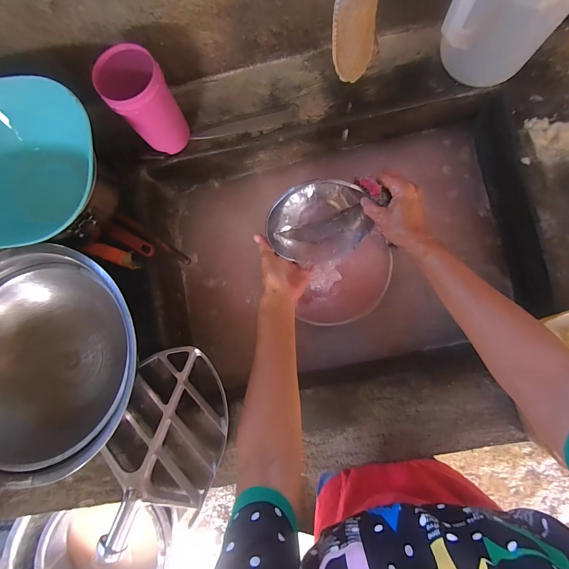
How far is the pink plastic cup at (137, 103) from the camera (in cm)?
47.1
